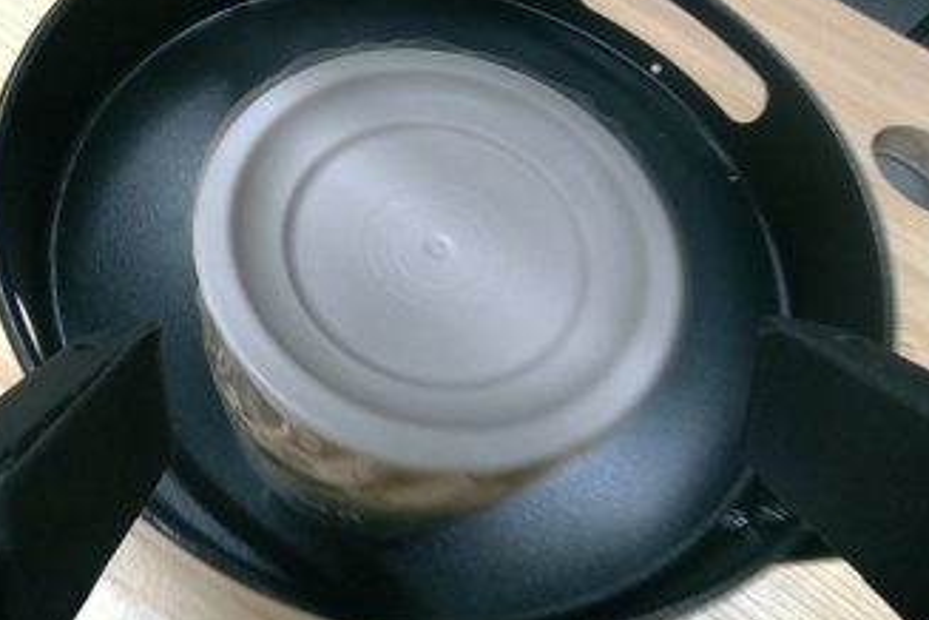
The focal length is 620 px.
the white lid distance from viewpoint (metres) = 0.107
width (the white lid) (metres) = 0.078
